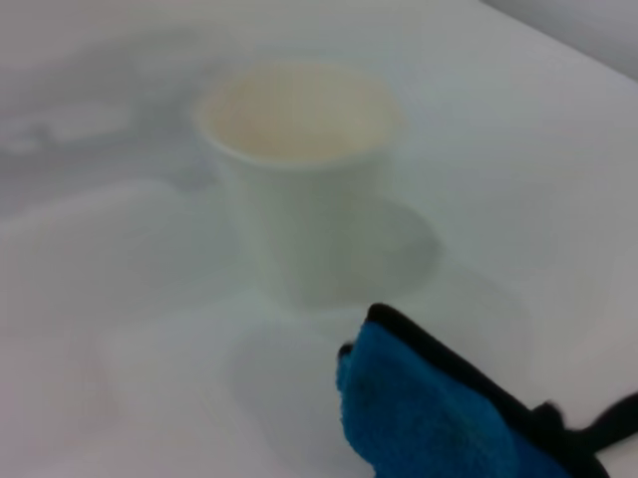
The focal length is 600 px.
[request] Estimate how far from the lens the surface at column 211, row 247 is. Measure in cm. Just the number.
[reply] 28.4
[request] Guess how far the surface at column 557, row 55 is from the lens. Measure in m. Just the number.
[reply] 0.416
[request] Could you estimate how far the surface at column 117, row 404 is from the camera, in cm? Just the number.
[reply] 22.5
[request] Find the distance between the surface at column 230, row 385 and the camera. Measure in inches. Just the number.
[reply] 9.1
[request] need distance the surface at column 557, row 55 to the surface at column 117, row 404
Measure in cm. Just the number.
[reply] 35.7
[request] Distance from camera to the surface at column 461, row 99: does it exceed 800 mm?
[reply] No
